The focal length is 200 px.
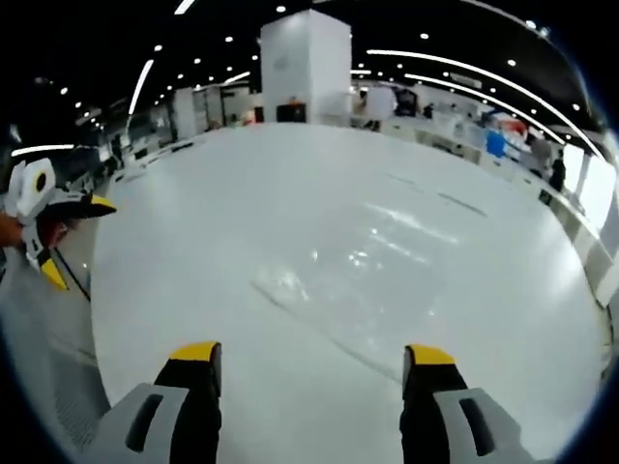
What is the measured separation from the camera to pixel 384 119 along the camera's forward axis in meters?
1.675

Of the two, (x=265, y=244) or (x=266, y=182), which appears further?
(x=266, y=182)

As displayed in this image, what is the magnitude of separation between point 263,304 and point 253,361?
0.052 meters

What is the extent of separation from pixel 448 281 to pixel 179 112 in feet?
14.739

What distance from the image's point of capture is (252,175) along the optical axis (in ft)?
1.324

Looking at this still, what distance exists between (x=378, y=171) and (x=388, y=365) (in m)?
0.404

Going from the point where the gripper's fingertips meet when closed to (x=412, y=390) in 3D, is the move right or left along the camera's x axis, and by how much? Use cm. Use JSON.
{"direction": "right", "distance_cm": 3.4}

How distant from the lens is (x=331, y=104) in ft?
6.526

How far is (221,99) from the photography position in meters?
3.143

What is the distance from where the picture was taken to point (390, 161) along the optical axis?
493 mm

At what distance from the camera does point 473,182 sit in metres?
0.444

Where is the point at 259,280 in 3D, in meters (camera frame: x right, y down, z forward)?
(-0.049, 0.033, 0.189)

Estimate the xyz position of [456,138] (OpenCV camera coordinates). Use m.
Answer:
(1.408, -1.037, 1.390)

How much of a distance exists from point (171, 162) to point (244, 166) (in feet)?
1.390

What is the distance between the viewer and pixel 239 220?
0.269 metres

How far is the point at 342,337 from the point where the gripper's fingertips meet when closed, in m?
0.026

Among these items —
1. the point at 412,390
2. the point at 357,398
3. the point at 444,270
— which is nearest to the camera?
the point at 412,390

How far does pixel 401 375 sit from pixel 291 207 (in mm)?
251

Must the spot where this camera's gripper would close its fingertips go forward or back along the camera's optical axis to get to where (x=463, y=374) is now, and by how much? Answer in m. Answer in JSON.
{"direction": "back", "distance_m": 0.023}

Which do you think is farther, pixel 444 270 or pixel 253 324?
pixel 444 270

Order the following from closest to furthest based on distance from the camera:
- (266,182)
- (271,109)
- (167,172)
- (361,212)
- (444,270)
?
(444,270)
(361,212)
(266,182)
(167,172)
(271,109)

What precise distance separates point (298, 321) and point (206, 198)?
28.9 centimetres

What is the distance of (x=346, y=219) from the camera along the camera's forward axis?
0.267 metres

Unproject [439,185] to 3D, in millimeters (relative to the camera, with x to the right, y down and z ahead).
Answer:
(297, -141, 390)

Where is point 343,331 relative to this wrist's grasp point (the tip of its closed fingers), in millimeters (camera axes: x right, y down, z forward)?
(15, 11, 22)

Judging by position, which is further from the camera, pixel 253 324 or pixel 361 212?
pixel 361 212

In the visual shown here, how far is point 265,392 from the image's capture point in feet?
0.364
